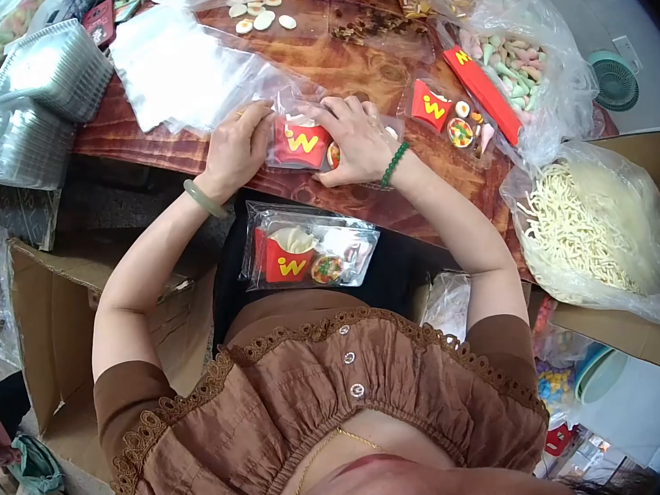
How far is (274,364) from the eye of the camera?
0.714 feet

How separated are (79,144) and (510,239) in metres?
0.852

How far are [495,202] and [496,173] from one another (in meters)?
0.060

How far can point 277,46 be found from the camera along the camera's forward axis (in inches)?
13.97

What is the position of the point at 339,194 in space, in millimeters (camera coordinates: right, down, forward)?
(14, -78, 398)

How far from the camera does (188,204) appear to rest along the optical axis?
0.279 metres

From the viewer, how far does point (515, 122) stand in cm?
42.7

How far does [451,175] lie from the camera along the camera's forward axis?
43.6 centimetres

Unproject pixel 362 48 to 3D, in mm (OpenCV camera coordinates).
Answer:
(65, -351, 383)

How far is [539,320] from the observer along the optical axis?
1039mm

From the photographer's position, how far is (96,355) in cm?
19.3

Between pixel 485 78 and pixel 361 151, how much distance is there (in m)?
0.366

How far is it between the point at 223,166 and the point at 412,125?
0.313 meters

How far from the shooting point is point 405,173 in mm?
313

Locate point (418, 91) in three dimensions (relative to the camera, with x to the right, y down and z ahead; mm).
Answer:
(154, -262, 385)

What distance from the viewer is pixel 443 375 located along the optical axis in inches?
7.55

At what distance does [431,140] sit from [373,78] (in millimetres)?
146
